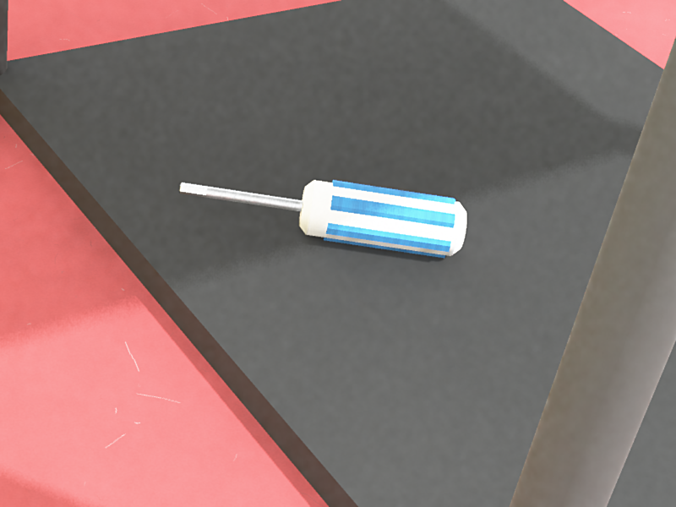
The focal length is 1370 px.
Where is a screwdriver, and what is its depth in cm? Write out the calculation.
Position in the image: (365, 215)
Endpoints: (180, 187), (465, 230)
Size in pixels = sqrt((465 - 180)^2 + (230 - 187)^2) = 288 px
Real size ≈ 10.8 cm
Depth = focal length * real size / size in pixels = 1370 * 10.8 / 288 = 51.4 cm
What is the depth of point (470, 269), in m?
0.521
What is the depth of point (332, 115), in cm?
59.3
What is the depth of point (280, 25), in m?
0.650
